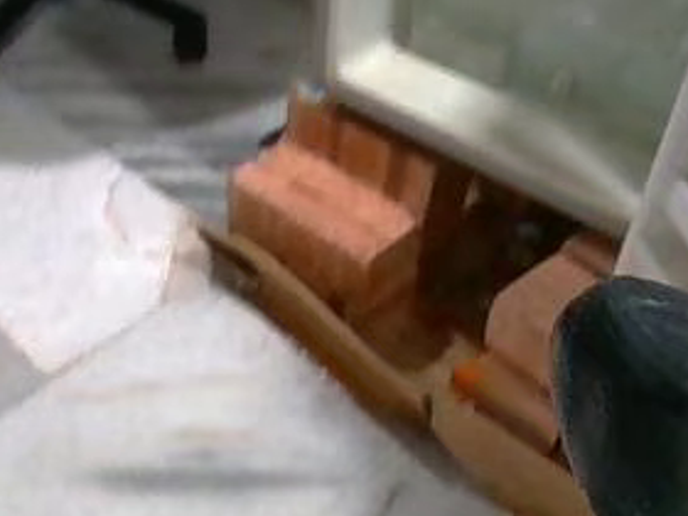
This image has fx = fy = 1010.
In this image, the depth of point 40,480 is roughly 88.9 cm.
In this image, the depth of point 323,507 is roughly 88.9 cm.
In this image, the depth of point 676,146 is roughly 64.0 cm.
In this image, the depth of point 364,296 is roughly 98.2 cm.
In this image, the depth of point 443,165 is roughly 96.8 cm.
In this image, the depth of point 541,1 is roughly 90.6 cm.
